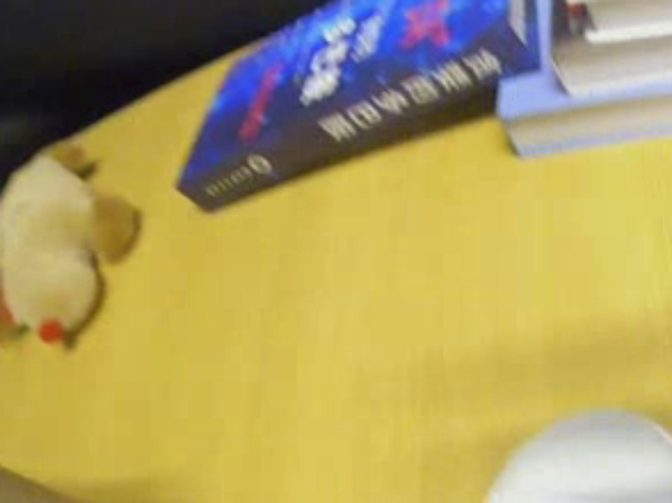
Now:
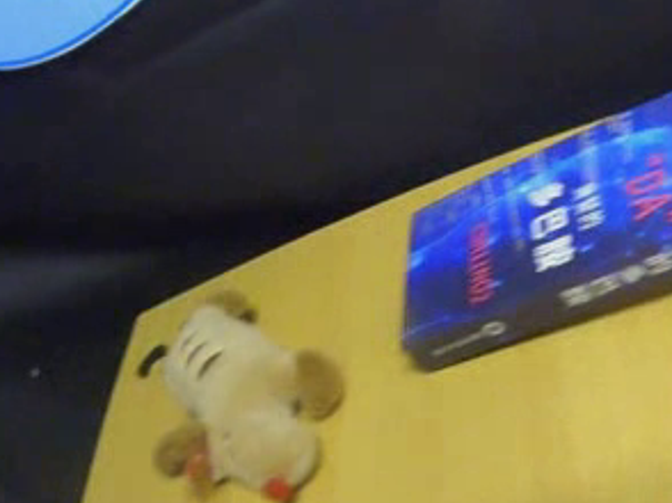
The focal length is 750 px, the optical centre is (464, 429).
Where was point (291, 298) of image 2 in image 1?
[125, 150]
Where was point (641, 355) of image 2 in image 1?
[407, 195]
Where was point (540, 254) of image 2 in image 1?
[308, 86]
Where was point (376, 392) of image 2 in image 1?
[162, 235]
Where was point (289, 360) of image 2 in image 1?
[87, 204]
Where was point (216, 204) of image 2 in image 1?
[77, 67]
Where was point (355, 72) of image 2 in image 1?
out of view
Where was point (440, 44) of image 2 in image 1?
out of view
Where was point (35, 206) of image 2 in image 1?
out of view
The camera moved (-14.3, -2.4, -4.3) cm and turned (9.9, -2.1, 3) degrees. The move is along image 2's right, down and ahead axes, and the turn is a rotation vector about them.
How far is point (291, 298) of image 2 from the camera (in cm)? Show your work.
Same point in image 1: (125, 150)
Lens distortion: too large to triangulate
Depth by eye ≈ 71.8 cm
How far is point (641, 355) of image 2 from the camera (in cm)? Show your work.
Same point in image 1: (407, 195)
Lens distortion: too large to triangulate
Depth by eye ≈ 48.1 cm
